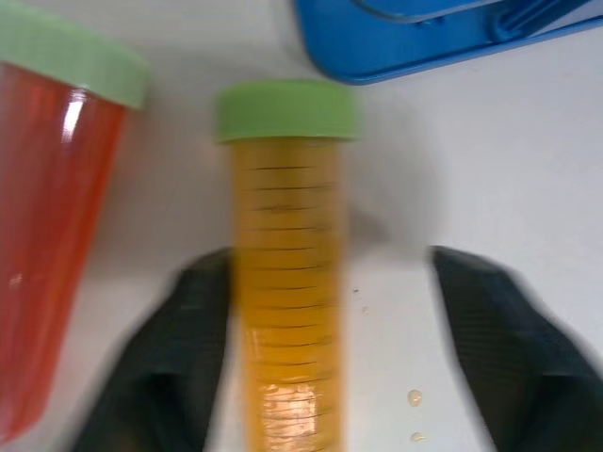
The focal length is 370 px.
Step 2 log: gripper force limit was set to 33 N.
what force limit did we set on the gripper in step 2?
33 N
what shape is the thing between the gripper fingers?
It's a long, narrow cylinder with a wider round cap on top.
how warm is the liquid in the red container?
Can't tell temperature from a photo.
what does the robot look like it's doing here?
It looks like it's lining up its gripper to pick up the capped tube.
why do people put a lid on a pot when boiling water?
A lid traps heat and steam, so the water boils faster.
So how far away from us is the yellow tube @ column 286, row 282 in this picture?
8.9 centimeters
distance from camera to the spot at pixel column 473, row 54?
10.3 centimeters
